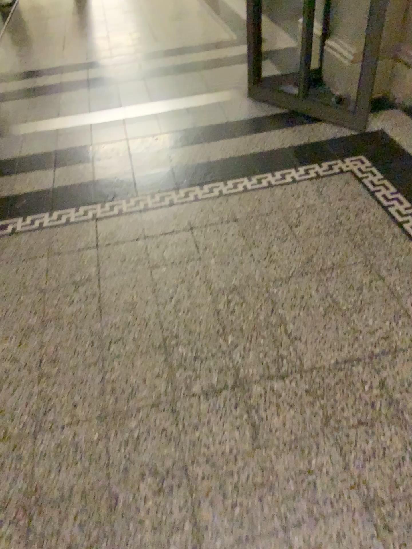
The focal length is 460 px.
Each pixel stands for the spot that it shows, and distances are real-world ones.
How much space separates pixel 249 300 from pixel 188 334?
0.25 metres

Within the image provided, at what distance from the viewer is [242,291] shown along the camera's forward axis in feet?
5.38

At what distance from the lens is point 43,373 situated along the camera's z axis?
144 cm

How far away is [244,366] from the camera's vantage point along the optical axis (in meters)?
1.41

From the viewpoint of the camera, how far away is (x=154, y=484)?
3.81ft

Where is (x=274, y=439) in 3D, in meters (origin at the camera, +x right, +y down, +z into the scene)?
(0.19, 0.46, 1.22)

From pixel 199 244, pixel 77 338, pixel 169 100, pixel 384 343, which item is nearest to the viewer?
pixel 384 343

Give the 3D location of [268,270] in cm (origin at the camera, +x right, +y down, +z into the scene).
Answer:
(24, 1, 171)

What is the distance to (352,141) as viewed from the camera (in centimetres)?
238

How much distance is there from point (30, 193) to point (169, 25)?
272cm

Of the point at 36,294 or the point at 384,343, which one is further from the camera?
the point at 36,294

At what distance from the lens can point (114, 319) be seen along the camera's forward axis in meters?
1.60

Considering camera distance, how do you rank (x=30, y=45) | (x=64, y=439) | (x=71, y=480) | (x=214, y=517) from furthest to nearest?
(x=30, y=45)
(x=64, y=439)
(x=71, y=480)
(x=214, y=517)

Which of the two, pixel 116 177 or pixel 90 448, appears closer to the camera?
pixel 90 448

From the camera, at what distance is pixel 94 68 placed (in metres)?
3.56

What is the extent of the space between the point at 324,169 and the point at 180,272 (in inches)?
37.6

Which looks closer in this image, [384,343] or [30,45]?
[384,343]

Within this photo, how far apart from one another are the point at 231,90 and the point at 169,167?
1.03 meters

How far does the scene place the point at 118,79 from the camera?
3.35 m

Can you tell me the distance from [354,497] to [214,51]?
3384 millimetres

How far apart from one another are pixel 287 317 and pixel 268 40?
290 centimetres

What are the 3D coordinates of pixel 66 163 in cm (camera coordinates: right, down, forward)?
(-75, -57, 246)

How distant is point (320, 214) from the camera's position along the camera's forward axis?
1.94 metres
